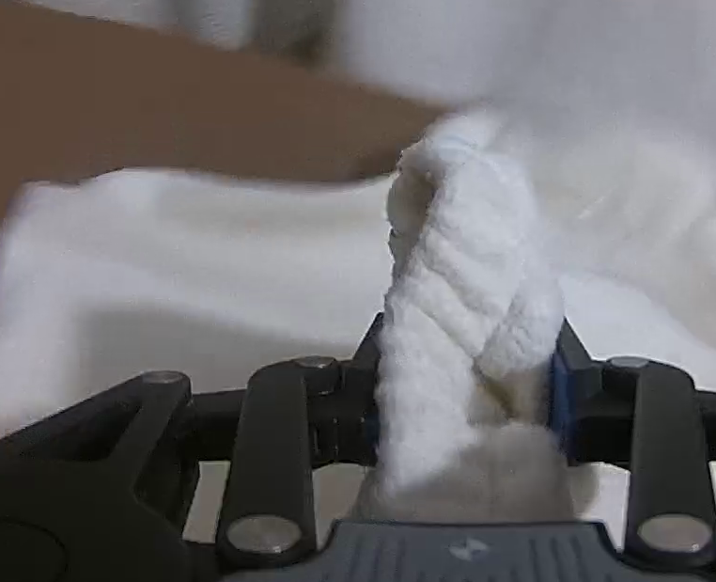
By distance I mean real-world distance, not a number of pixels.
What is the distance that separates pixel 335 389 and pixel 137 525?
0.053m

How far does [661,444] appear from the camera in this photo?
0.264 feet

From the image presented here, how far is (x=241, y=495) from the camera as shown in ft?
0.250

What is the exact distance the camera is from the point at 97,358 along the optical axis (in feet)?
0.911

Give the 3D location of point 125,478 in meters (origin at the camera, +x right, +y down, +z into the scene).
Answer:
(-0.027, 0.022, 0.075)

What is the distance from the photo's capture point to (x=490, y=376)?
0.123 meters

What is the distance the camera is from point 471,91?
57.4 centimetres

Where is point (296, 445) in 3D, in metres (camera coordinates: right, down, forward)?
(-0.008, 0.020, 0.088)

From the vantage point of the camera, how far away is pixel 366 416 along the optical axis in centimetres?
11.2

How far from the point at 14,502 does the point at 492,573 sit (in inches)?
1.97

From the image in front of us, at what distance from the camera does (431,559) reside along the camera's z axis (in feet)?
0.208

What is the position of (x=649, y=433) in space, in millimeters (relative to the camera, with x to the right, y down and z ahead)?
(37, 19, 84)

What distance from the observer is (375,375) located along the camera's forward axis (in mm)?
118

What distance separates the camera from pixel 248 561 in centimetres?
6.5

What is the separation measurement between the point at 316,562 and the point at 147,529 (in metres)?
0.017
